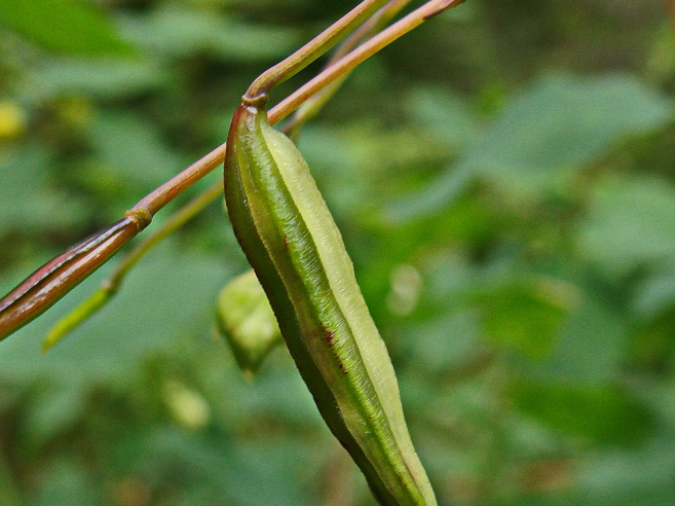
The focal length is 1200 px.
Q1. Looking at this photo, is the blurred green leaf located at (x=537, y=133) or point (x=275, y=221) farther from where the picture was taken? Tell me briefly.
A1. Farther: the blurred green leaf located at (x=537, y=133)

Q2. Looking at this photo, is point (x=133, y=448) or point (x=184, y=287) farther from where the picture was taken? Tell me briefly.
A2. Farther: point (x=133, y=448)

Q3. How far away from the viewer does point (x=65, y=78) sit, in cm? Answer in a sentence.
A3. It's roughly 30.0 cm from the lens.

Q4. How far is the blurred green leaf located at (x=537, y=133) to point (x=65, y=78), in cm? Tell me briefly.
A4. Best guess: 13.4 cm.

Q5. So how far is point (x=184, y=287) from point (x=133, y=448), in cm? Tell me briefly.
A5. roughly 9.3 cm

